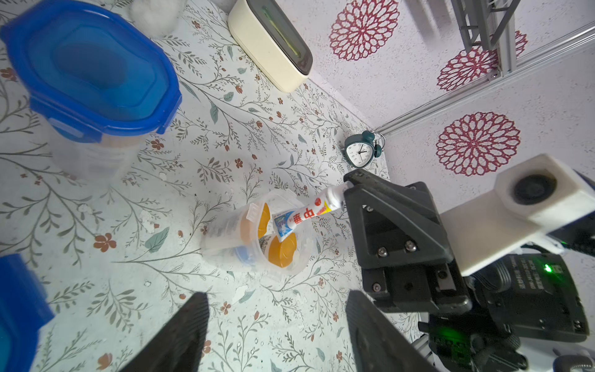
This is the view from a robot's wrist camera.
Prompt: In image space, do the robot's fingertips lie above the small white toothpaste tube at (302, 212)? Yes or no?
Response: No.

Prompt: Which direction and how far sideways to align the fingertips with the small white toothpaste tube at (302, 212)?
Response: Right: 17 mm.

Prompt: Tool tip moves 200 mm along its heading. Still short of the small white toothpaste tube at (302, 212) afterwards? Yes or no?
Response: No.

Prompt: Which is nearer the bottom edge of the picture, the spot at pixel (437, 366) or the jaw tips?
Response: The spot at pixel (437, 366).

